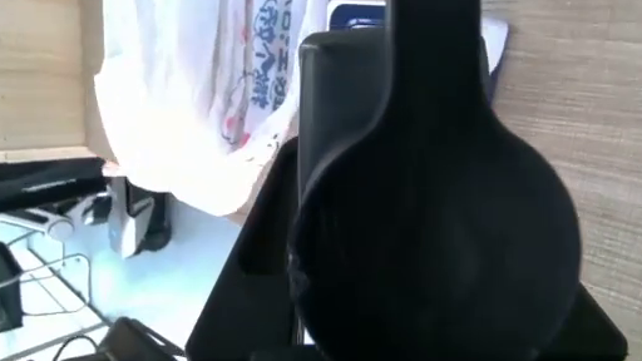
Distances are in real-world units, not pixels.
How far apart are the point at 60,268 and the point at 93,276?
0.489 m

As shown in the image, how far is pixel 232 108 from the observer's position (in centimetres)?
42.4

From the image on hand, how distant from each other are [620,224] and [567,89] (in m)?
0.083

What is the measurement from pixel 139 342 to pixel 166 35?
41.4 cm

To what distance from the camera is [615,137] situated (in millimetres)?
221

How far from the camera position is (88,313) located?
2.720 meters

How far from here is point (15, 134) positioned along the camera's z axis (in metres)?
0.652

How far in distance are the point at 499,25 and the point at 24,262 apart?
3.460m

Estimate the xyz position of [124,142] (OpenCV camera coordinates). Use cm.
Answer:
(-18.3, -3.6, 39.0)

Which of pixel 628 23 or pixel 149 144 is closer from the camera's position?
pixel 628 23

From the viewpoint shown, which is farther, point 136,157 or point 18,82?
point 18,82

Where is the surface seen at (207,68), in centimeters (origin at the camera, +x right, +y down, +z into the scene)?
(-11.9, -11.9, 43.3)

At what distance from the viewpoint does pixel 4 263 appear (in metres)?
2.807

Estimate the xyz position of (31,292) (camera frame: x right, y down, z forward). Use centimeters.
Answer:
(-199.1, 77.4, 291.4)

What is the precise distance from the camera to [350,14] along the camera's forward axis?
0.244m

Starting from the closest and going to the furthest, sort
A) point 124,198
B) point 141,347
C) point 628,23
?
point 628,23
point 141,347
point 124,198

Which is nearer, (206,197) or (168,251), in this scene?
(206,197)

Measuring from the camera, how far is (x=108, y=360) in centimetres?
57.6

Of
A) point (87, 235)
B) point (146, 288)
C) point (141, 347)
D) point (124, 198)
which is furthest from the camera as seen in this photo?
point (87, 235)

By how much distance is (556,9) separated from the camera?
0.761ft

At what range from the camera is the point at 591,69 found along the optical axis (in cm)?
22.4

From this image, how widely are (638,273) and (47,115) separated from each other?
2.573 feet

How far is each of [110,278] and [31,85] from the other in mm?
2146
